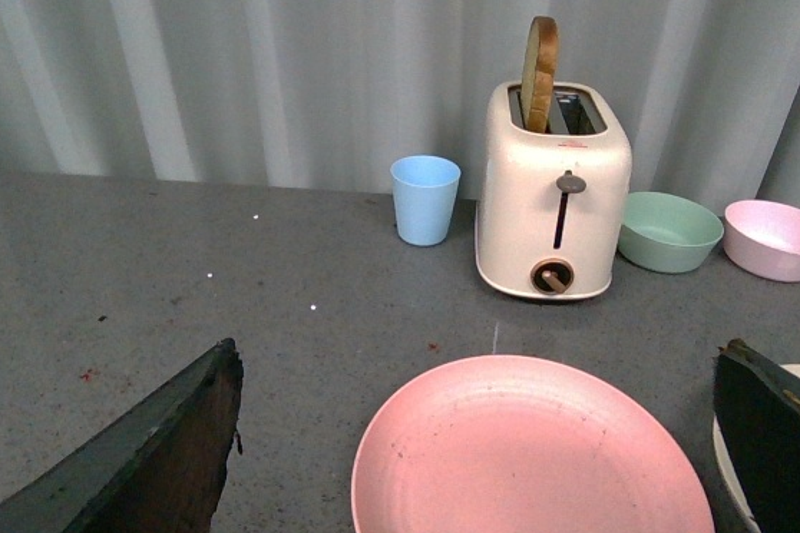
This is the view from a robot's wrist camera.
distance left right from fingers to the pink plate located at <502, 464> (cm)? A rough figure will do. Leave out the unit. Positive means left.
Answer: -5
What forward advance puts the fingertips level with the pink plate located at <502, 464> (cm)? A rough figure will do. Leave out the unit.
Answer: 20
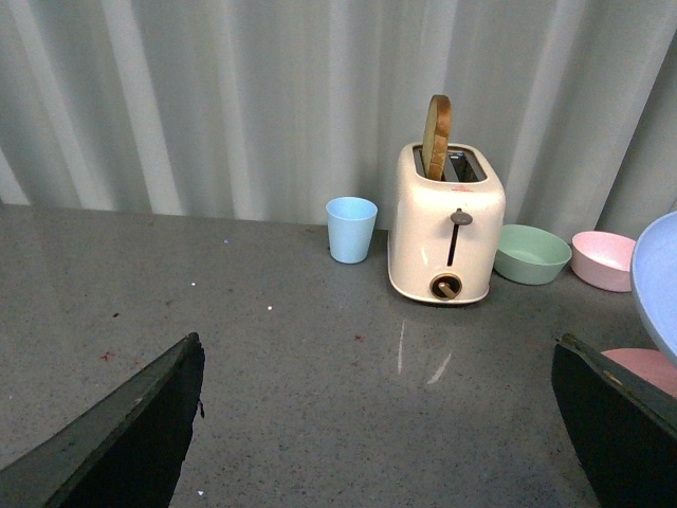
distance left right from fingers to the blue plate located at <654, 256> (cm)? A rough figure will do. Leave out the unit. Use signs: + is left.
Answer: -25
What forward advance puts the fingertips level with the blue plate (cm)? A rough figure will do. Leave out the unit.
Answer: 21
